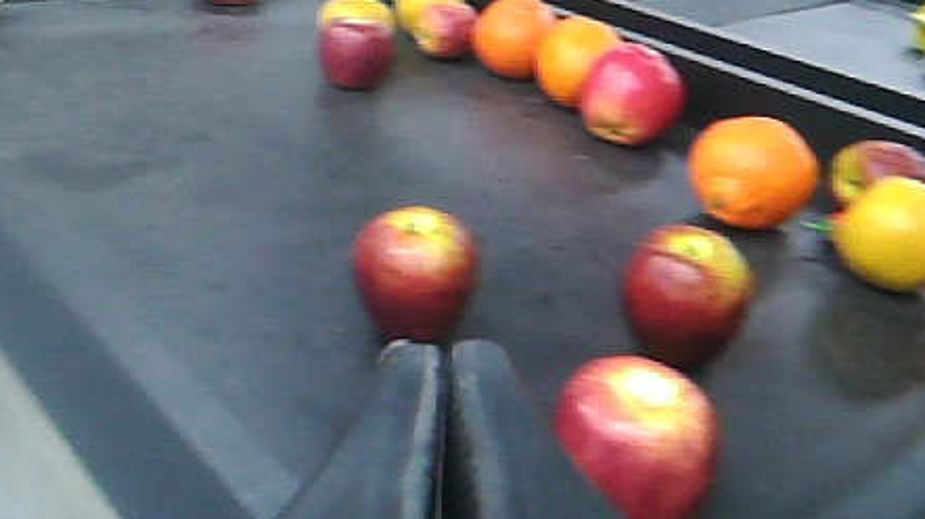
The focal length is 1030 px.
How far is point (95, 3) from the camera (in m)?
1.31
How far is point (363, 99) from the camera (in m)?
1.07
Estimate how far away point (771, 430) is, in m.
0.60
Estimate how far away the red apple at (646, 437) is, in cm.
46.3
